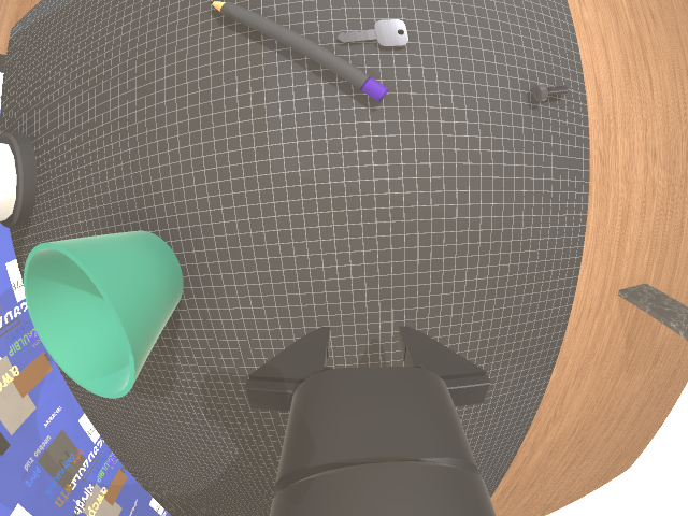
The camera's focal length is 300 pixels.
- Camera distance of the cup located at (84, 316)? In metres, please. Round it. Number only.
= 0.14
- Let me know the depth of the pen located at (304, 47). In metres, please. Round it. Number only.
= 0.13
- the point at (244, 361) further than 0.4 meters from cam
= no
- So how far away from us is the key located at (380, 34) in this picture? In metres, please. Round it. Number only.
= 0.13
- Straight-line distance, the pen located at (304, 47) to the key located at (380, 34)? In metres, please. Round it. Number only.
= 0.04
